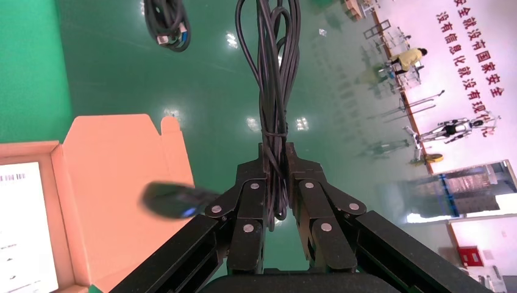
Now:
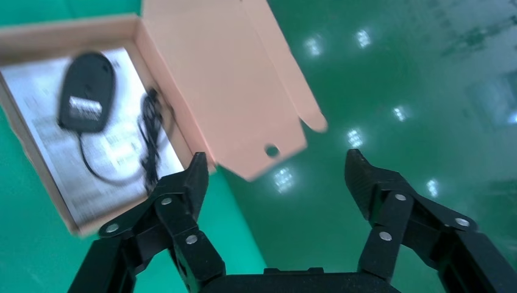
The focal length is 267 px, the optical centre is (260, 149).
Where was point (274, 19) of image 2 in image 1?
[187, 150]
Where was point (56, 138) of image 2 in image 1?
out of view
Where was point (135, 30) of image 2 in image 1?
[54, 150]
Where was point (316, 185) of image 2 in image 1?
out of view
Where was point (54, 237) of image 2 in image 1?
out of view
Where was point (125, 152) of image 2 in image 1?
out of view
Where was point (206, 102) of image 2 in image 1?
[101, 224]
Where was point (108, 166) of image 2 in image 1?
out of view
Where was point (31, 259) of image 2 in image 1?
out of view
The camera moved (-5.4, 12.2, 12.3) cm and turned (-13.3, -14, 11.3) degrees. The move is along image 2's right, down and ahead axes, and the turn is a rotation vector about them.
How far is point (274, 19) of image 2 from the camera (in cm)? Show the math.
Same point in image 1: (187, 150)
Lens distortion: small
With the camera's turn undone = (187, 150) rotated by (13.3, 14, -11.3) degrees = (249, 96)
Disparity in y = 96 - 19 = 77 px
Pixels from centre = 96 - 149 = -53 px
Depth = (focal length * move down - pixels from centre * move ahead) / disparity = (267 * 12.2 - (-53) * 12.3) / 77 = (3257.4 - (-651.9)) / 77 = 3909.3 / 77 = 50.8 cm
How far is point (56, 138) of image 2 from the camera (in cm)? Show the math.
Same point in image 1: out of view, so can't triangulate
Depth ~ 32.7 cm
